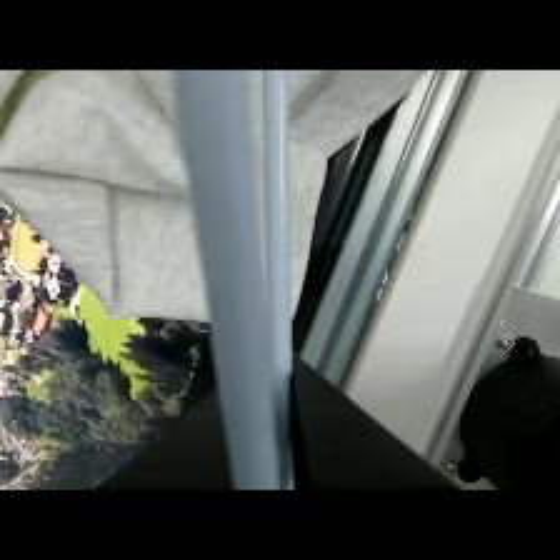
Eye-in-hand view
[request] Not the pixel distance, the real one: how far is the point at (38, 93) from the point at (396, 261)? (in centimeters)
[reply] approximately 24.3 centimeters
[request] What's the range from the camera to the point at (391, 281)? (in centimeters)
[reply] approximately 40.8 centimeters
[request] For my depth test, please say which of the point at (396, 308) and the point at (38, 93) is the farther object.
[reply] the point at (396, 308)
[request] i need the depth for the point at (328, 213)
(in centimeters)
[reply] approximately 39.5 centimeters
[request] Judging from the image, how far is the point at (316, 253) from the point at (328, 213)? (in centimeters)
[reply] approximately 2.8 centimeters
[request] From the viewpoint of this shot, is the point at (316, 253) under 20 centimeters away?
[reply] no
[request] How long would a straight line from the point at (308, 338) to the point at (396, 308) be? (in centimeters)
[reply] approximately 6.4 centimeters
